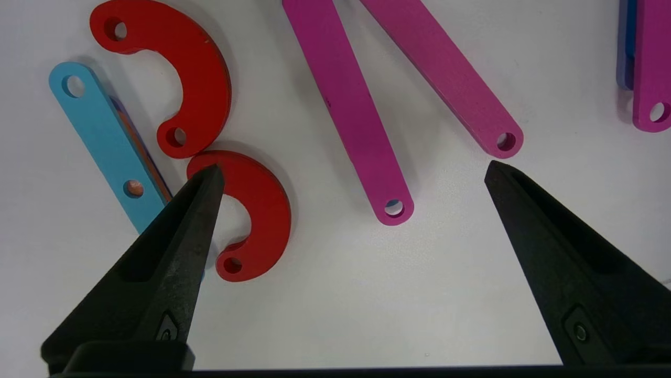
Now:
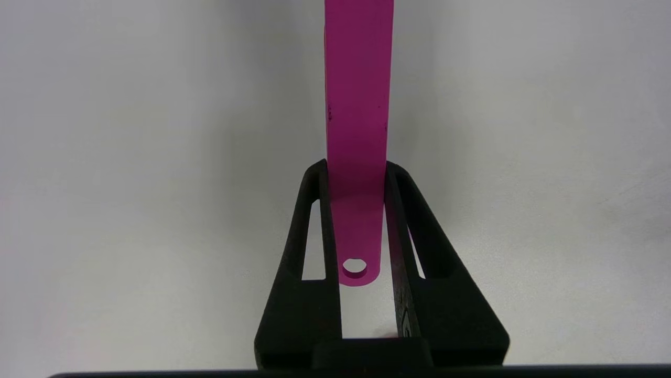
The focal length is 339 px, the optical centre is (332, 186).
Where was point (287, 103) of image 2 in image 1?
out of view
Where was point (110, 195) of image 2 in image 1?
out of view
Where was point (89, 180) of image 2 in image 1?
out of view
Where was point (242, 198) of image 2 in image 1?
out of view
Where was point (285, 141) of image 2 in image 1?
out of view
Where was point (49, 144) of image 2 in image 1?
out of view
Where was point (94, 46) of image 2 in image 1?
out of view
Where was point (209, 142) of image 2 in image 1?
out of view
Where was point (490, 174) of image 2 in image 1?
out of view
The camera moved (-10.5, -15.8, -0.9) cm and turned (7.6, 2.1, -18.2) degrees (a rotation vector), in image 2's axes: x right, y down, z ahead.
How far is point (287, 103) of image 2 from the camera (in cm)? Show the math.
Same point in image 1: out of view, so can't triangulate
Estimated depth ≈ 14.9 cm
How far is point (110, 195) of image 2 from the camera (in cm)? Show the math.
Same point in image 1: out of view, so can't triangulate
Estimated depth ≈ 15.9 cm
